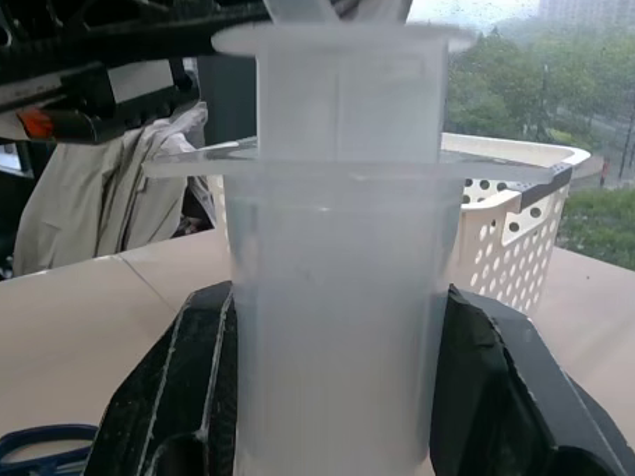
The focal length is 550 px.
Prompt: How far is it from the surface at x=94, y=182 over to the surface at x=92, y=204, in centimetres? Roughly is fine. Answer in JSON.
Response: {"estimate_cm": 4}

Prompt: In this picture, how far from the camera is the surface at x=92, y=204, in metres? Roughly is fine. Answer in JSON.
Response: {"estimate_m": 0.86}

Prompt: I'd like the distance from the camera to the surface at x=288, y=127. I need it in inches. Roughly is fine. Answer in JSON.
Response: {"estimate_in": 3}

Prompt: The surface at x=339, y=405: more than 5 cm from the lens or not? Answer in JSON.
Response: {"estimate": true}

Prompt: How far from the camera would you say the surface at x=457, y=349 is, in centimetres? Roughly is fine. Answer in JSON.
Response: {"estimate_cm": 8}

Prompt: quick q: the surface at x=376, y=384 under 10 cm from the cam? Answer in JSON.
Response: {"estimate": true}

